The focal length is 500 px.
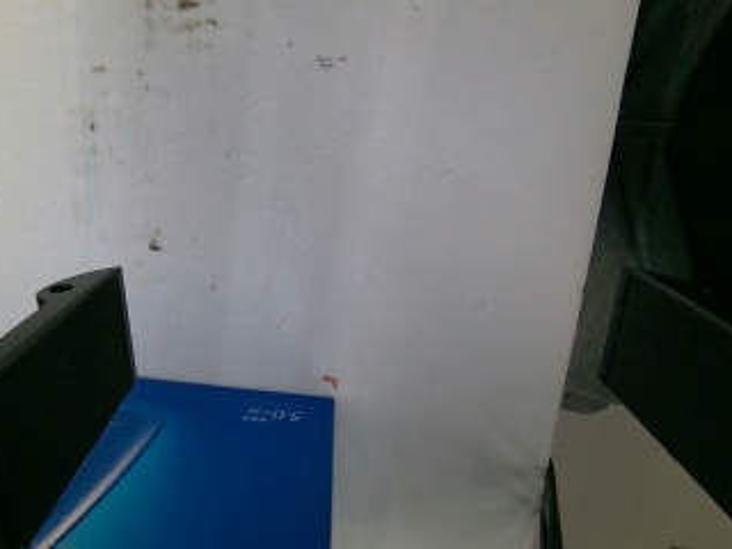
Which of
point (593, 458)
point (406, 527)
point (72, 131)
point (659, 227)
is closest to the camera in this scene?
point (72, 131)

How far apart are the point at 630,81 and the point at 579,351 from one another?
0.655 ft

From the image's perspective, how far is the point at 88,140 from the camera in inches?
10.70

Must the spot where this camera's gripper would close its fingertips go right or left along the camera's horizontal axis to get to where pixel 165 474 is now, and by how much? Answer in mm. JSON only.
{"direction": "left", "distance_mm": 91}

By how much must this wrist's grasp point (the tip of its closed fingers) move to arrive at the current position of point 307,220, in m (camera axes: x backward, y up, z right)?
(-0.176, 0.039, -0.034)

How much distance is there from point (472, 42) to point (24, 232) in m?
0.28

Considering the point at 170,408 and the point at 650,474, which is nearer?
the point at 170,408

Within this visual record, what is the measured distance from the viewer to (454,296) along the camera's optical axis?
12.00 inches

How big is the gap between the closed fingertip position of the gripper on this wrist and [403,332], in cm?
19.8

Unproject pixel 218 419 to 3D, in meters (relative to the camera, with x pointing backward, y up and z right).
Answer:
(-0.269, -0.081, -0.082)

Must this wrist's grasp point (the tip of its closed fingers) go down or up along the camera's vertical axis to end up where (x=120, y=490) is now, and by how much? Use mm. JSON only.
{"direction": "down", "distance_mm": 86}

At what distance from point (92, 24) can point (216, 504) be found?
0.26 metres

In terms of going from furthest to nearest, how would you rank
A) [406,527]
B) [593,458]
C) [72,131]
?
[593,458], [406,527], [72,131]

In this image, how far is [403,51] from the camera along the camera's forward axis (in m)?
0.27

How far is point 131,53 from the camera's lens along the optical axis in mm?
263

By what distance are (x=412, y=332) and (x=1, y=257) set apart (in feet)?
0.84

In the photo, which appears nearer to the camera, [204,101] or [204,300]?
[204,101]

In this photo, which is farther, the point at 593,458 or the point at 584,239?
the point at 593,458

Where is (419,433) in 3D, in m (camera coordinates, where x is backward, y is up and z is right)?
(-0.324, -0.102, 0.034)

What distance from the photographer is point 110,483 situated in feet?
0.68

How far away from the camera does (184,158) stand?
0.28 metres

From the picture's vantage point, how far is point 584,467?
43.65 inches

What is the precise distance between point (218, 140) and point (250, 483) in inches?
7.20

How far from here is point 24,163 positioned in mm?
272

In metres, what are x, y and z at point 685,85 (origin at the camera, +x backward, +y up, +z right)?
(-0.355, 0.128, 0.215)

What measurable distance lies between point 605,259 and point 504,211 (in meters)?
0.14

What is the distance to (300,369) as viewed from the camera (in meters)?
0.31
